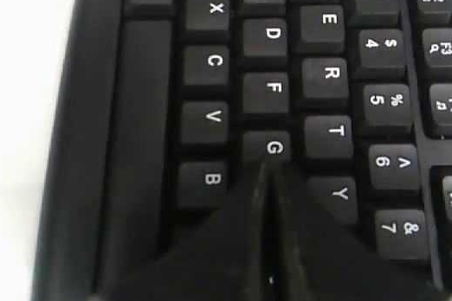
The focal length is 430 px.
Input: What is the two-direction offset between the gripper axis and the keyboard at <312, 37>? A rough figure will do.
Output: 0.01 m right / 0.04 m up.
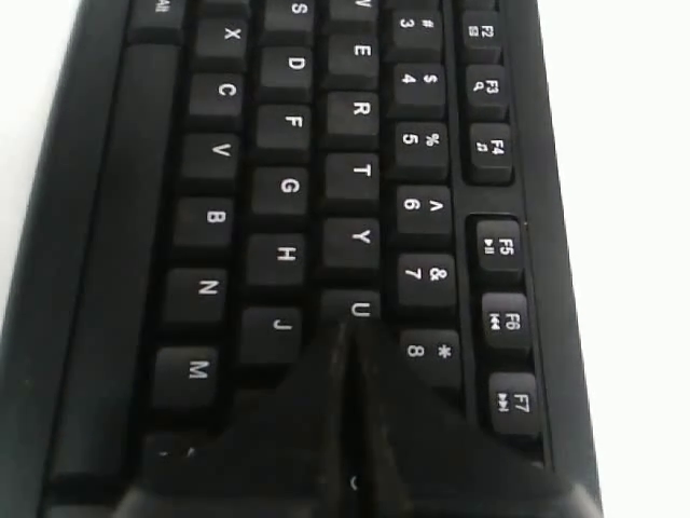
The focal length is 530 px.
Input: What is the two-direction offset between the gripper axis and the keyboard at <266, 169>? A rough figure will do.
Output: 0.02 m left / 0.04 m up.
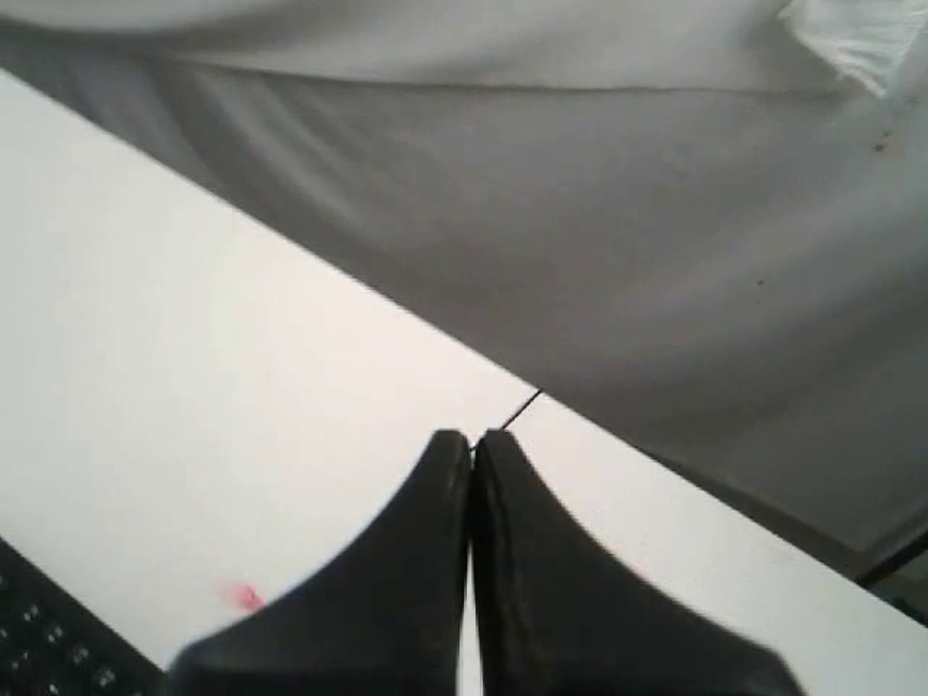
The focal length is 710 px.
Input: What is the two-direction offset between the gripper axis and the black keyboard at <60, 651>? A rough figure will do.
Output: 0.22 m left / 0.23 m down.
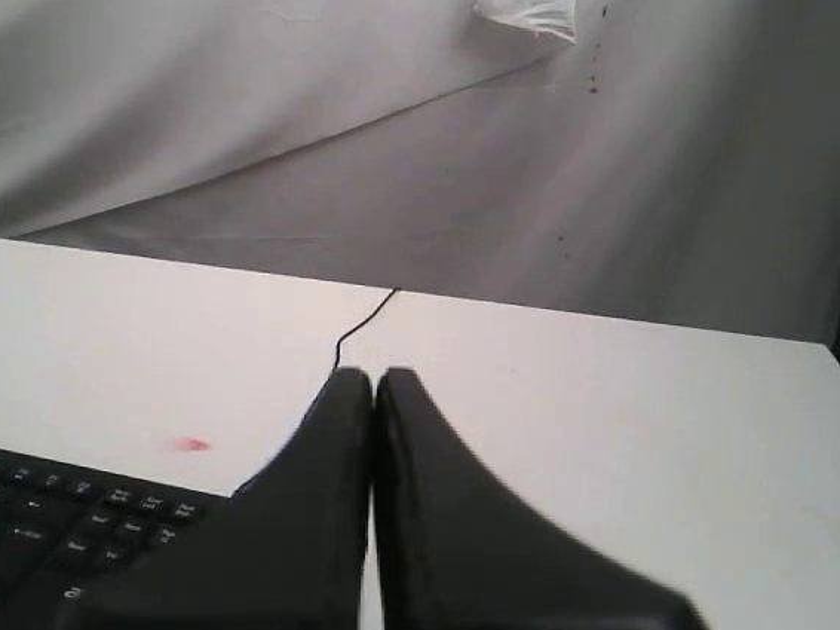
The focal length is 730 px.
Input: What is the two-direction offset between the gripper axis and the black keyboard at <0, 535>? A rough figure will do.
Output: 0.18 m left / 0.18 m down.
